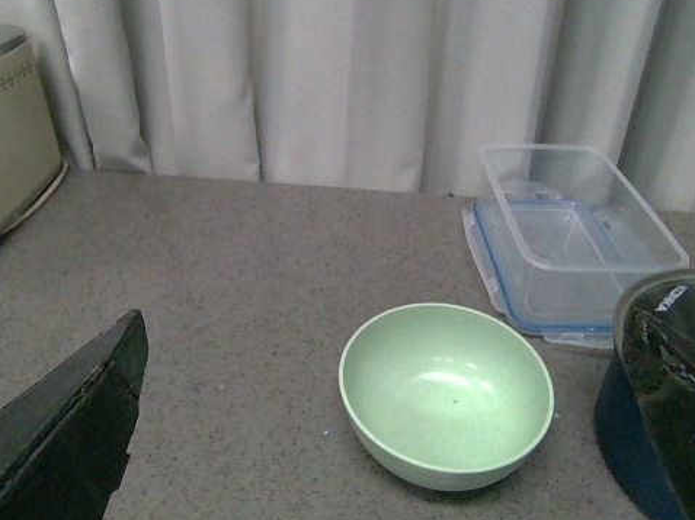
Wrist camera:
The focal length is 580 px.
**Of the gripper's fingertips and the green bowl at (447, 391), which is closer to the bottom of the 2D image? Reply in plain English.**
The green bowl at (447, 391) is closer to the bottom edge than the gripper's fingertips.

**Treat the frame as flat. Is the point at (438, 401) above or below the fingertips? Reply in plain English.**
The point at (438, 401) appears below the fingertips in the frame.

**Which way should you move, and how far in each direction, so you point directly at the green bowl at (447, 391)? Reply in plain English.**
7.9 centimetres to the right and 26.5 centimetres down to line up with the green bowl.

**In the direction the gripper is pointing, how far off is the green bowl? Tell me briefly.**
21.6 centimetres in the pointing direction.

